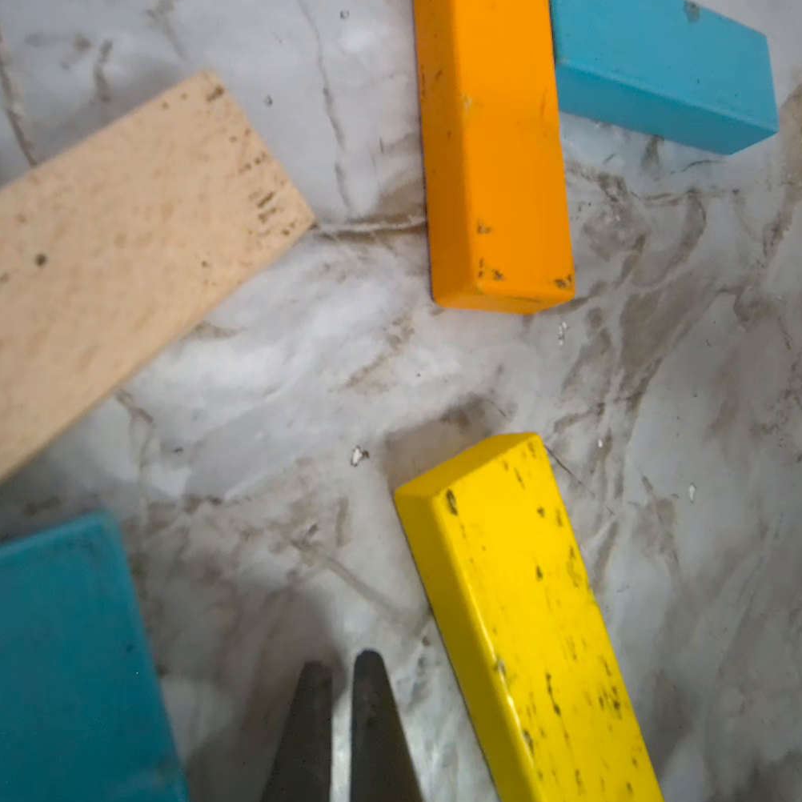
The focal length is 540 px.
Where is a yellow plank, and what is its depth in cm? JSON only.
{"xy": [483, 513], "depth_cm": 10.1}
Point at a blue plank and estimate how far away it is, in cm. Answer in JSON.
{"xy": [659, 66], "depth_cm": 13.8}
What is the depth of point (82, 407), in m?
0.075
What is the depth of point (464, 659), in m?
0.105
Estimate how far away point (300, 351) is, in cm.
10.5
